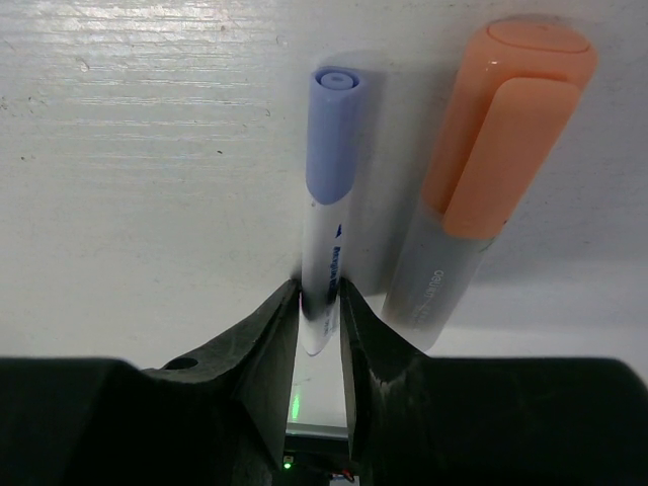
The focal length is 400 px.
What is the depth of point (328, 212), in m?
0.106
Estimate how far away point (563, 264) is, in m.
0.127
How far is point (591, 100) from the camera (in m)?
0.084
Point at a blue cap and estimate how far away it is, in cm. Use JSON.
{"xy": [338, 90], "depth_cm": 8.1}
